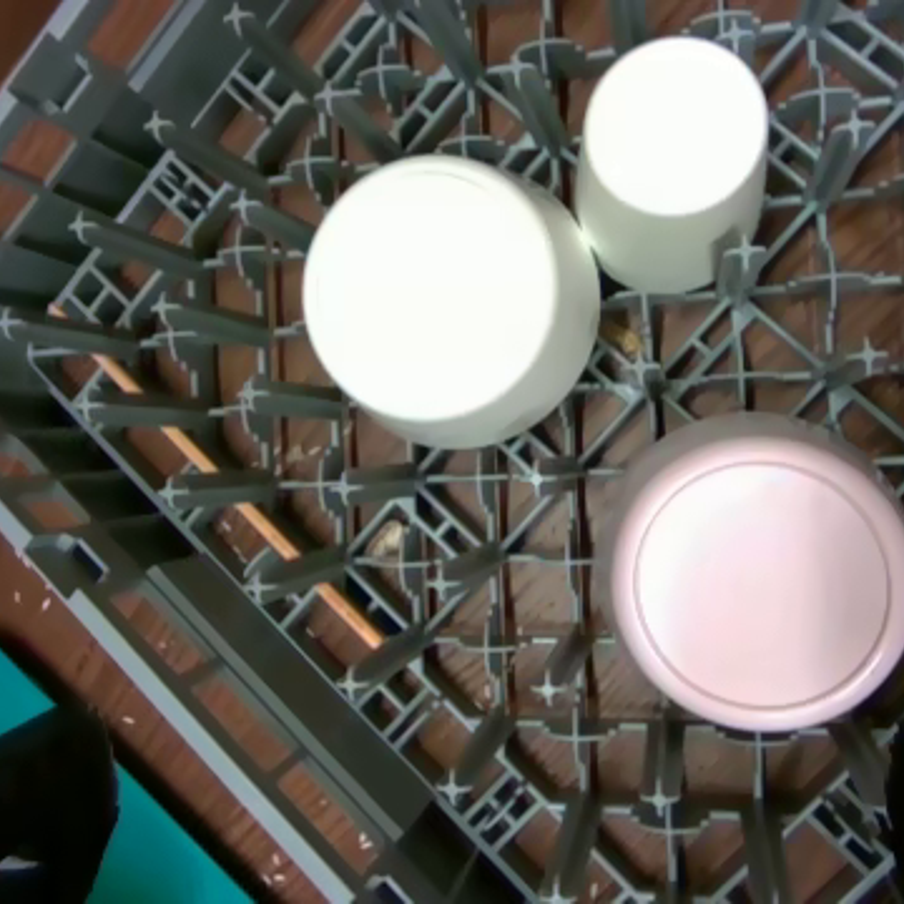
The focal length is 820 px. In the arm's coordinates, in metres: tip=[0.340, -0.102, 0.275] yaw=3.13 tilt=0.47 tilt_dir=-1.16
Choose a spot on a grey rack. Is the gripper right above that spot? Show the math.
Grey rack: at (418, 724)
Where the gripper would land: (613, 546)
Gap right in the picture ≈ -0.097 m
Gap up in the picture ≈ -0.097 m
Picture right, in the arm's axes = (cos(yaw), sin(yaw)) = (cos(3.13), sin(3.13)) = (-1.000, 0.012)
Picture up, in the arm's axes = (-sin(yaw), cos(yaw)) = (-0.012, -1.000)
Move = gap right · picture right + gap up · picture up = -0.097 · (-1.000, 0.012) + (-0.097) · (-0.012, -1.000) = (0.098, 0.096) m
Target = tip + move = (0.340, -0.102) + (0.098, 0.096) = (0.438, -0.006) m
Length of the move = √(0.098² + 0.096²) = 0.137 m
Lined up (within 0.02 m)? 0.137 ≥ 0.02, so no
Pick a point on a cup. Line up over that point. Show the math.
Cup: at (450, 277)
Where the gripper would land: (613, 546)
Gap right in the picture ≈ -0.058 m
Gap up in the picture ≈ 0.096 m
Picture right, in the arm's axes = (cos(yaw), sin(yaw)) = (cos(3.13), sin(3.13)) = (-1.000, 0.012)
Picture up, in the arm's axes = (-sin(yaw), cos(yaw)) = (-0.012, -1.000)
Move = gap right · picture right + gap up · picture up = -0.058 · (-1.000, 0.012) + 0.096 · (-0.012, -1.000) = (0.057, -0.097) m
Target = tip + move = (0.340, -0.102) + (0.057, -0.097) = (0.397, -0.199) m
Length of the move = √(0.057² + (-0.097)²) = 0.113 m
Already lined up (within 0.02 m)? 0.113 ≥ 0.02, so no
